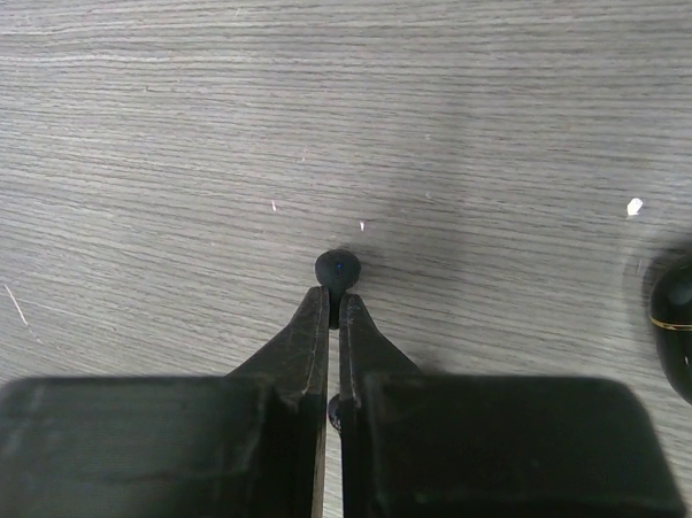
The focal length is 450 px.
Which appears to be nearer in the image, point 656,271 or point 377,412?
point 377,412

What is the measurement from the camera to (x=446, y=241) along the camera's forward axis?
145 mm

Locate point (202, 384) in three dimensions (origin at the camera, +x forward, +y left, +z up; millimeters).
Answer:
(34, 11, -9)

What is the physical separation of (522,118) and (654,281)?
59 millimetres

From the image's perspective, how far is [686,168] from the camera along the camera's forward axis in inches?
4.63

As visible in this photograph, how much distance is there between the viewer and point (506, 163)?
0.437 feet

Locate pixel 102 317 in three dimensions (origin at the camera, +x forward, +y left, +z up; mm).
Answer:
(211, 115, -28)

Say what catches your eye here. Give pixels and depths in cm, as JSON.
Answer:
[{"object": "table", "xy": [146, 116], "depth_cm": 17.7}]

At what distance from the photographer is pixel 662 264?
12.5 cm

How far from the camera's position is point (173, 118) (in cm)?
17.2

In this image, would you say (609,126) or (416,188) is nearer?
(609,126)

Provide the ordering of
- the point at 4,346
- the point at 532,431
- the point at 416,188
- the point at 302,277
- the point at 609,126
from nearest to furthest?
the point at 532,431
the point at 609,126
the point at 416,188
the point at 302,277
the point at 4,346

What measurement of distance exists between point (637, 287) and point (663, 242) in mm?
14

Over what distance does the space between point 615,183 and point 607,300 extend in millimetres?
34

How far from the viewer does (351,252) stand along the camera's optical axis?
15.7 centimetres

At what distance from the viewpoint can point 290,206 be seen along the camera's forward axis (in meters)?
0.16

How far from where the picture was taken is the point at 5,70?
200 mm

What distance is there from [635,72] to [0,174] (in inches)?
10.39
